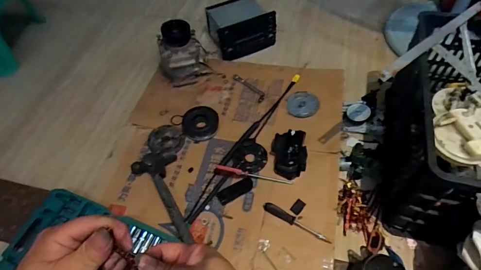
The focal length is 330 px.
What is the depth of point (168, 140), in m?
0.940
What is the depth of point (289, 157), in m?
0.849
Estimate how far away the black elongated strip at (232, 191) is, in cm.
86.9
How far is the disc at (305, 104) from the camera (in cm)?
101.3
